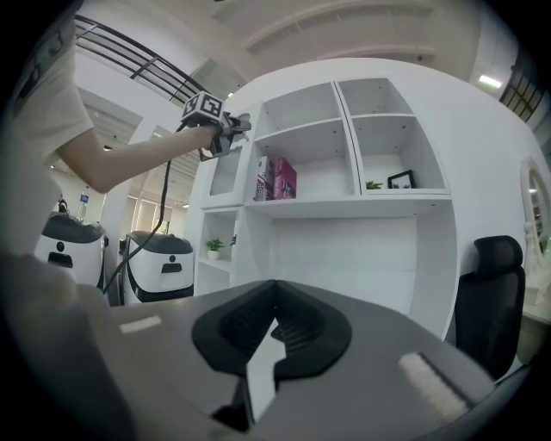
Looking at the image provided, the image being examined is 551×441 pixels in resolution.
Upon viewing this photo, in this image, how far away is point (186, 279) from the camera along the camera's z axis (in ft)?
2.994

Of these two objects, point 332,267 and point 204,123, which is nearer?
point 204,123

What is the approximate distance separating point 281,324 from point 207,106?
1.305 feet

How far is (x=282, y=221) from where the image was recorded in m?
0.692

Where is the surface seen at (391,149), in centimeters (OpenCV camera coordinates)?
(53.7, -32.0, 45.1)

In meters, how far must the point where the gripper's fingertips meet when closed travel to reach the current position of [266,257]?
0.543

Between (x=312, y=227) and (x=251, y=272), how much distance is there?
345 millimetres

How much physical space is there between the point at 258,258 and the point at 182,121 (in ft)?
1.834

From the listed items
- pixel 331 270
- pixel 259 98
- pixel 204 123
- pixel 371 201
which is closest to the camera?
pixel 204 123

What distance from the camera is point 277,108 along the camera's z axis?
0.647 m

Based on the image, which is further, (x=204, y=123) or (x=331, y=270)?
(x=331, y=270)

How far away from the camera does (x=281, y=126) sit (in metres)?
0.777

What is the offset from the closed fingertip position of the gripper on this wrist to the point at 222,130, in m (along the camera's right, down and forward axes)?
(-0.128, -0.269, 0.167)

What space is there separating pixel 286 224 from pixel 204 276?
1.679ft

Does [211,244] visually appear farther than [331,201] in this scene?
Yes

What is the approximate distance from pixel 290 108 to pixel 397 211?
2.510 ft

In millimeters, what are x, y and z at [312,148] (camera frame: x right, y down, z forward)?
(172, -331, 569)

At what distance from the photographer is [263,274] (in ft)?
1.958

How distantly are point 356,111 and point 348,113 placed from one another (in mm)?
329

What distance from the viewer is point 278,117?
0.708 meters

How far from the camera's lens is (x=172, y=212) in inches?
145.62

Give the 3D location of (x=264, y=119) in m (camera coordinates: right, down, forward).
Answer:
(-0.069, -0.557, 0.633)

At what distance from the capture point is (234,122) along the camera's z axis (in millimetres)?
308

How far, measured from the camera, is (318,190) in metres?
0.624

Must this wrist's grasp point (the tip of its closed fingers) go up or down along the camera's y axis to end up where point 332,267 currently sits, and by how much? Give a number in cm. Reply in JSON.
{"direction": "down", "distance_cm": 16.9}

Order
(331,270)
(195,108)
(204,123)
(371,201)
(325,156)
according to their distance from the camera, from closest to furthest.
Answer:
(195,108) < (204,123) < (371,201) < (331,270) < (325,156)

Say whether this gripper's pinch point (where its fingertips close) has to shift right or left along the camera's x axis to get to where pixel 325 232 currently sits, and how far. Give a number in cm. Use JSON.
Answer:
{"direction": "right", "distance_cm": 23.4}
